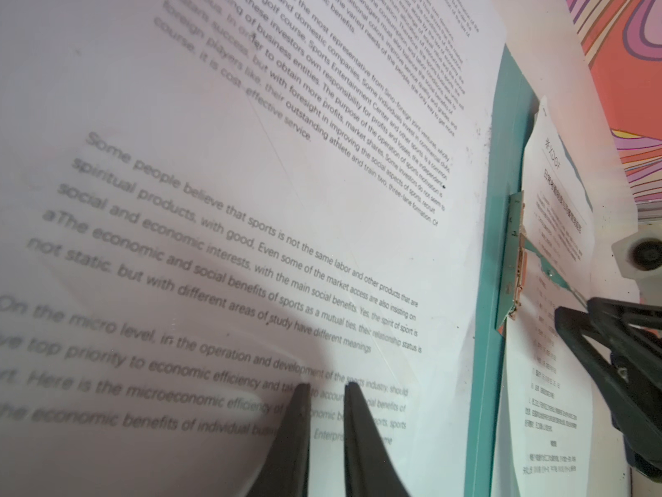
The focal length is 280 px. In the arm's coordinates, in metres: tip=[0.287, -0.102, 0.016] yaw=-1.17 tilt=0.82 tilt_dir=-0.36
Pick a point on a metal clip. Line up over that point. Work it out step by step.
Metal clip: pixel (515, 257)
Spot straight below the gripper: (308, 397)
Error right in the image ≈ 0.168 m
Error up in the image ≈ 0.050 m
Image right, in the arm's axes = (cos(yaw), sin(yaw)) = (cos(-1.17), sin(-1.17)) = (0.390, -0.921)
Image up, in the arm's axes = (-sin(yaw), cos(yaw)) = (0.921, 0.390)
Move = error right * image right + error up * image up = 0.168 * (0.390, -0.921) + 0.050 * (0.921, 0.390) = (0.112, -0.135) m
Target = tip + move = (0.287, -0.102) + (0.112, -0.135) = (0.399, -0.237) m
Distance to move = sqrt(0.112^2 + (-0.135)^2) = 0.175 m
Already lined up (within 0.02 m)? 0.175 >= 0.02, so no
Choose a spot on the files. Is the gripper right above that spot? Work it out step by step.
Files: pixel (223, 193)
Spot straight below the gripper: (308, 397)
Error right in the image ≈ -0.031 m
Error up in the image ≈ 0.064 m
Image right, in the arm's axes = (cos(yaw), sin(yaw)) = (cos(-1.17), sin(-1.17)) = (0.390, -0.921)
Image up, in the arm's axes = (-sin(yaw), cos(yaw)) = (0.921, 0.390)
Move = error right * image right + error up * image up = -0.031 * (0.390, -0.921) + 0.064 * (0.921, 0.390) = (0.047, 0.054) m
Target = tip + move = (0.287, -0.102) + (0.047, 0.054) = (0.334, -0.048) m
Distance to move = sqrt(0.047^2 + 0.054^2) = 0.072 m
Lined up (within 0.02 m)? 0.072 >= 0.02, so no
